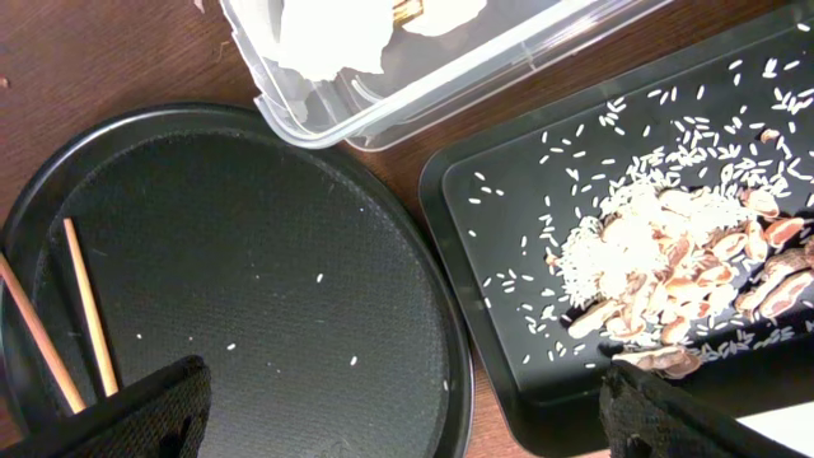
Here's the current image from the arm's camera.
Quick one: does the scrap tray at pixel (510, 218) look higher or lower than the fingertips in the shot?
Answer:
In the shot, the scrap tray at pixel (510, 218) appears higher than the fingertips.
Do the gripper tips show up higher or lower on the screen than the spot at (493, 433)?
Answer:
In the frame, the gripper tips appear higher than the spot at (493, 433).
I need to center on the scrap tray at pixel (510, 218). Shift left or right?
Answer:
Right for the scrap tray at pixel (510, 218).
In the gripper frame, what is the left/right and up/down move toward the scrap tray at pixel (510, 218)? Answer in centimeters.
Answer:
You'd move 6.4cm right and 2.8cm down.
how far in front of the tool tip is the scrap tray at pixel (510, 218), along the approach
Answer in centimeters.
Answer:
16.0cm more.
